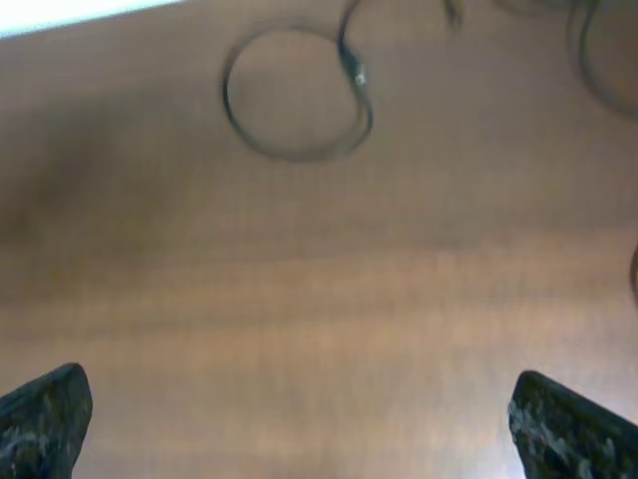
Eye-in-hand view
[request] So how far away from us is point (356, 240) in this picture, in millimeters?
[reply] Approx. 462 mm
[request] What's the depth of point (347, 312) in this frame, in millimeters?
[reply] Approx. 443 mm
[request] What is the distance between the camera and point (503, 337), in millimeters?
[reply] Approx. 419 mm
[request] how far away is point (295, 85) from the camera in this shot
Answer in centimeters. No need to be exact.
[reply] Approx. 52 cm
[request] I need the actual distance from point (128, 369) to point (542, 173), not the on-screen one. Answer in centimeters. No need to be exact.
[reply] Approx. 49 cm
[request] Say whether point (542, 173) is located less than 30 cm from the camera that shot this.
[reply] No
